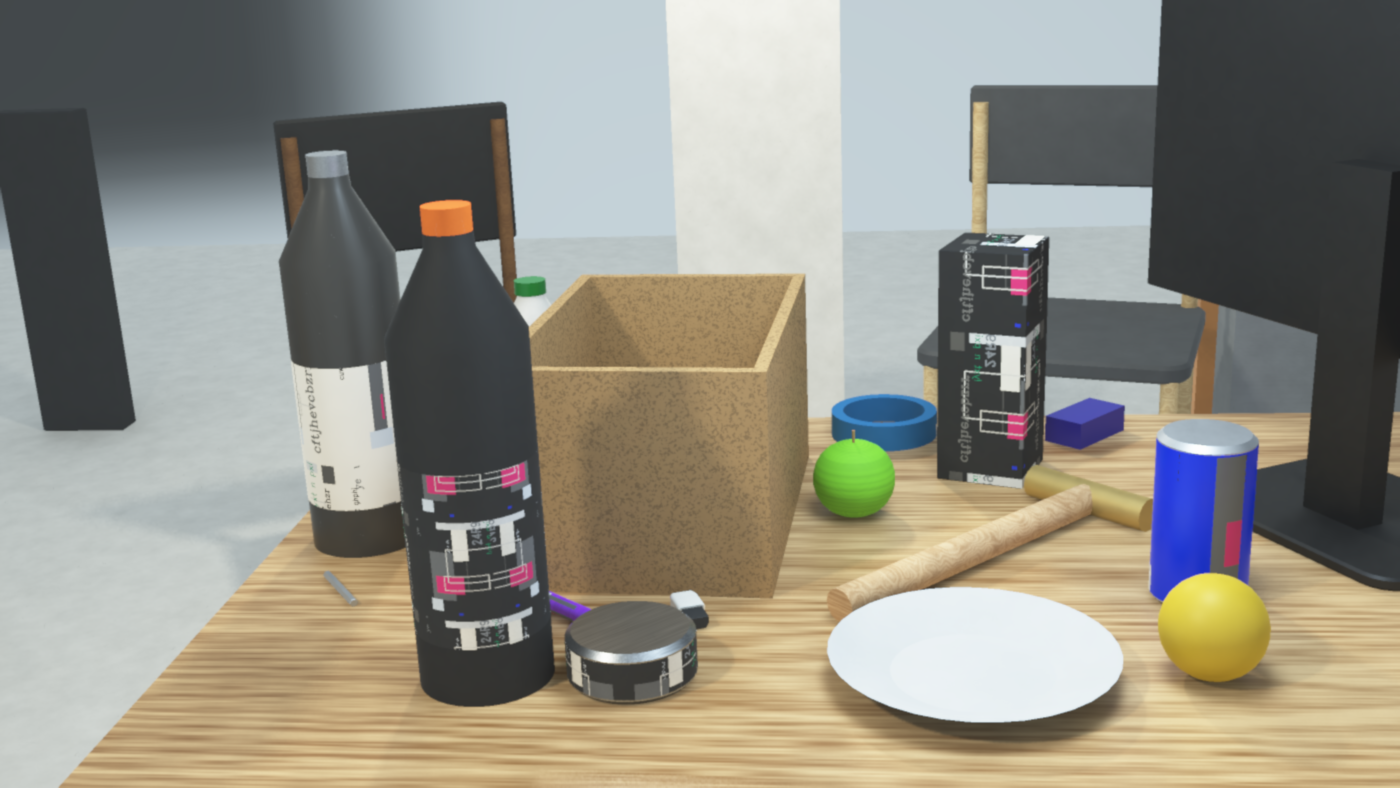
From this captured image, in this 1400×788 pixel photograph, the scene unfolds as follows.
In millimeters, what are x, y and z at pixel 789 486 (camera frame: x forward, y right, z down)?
(1194, 71, 73)

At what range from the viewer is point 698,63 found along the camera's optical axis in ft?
8.826

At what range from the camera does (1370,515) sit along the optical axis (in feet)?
3.723

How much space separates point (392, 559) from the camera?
1.179m

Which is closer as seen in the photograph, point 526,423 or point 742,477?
point 526,423

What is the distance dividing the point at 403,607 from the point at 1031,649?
0.446 metres

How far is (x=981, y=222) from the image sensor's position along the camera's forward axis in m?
2.785

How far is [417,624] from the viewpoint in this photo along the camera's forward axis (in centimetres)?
95.5

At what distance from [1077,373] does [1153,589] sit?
1.396 m

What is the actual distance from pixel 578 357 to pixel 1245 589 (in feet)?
1.953

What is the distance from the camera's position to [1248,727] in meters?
0.888

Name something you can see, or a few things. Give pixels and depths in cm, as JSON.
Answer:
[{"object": "bottle", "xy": [469, 473], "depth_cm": 90.2}]

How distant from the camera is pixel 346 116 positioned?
2680mm

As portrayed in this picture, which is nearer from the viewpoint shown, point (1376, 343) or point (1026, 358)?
point (1376, 343)

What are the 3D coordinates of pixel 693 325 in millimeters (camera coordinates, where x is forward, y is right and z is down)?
(1335, -6, -61)

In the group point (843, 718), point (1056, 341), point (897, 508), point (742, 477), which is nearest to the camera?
point (843, 718)

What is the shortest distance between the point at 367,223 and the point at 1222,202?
695 millimetres

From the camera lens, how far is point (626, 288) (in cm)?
133.4
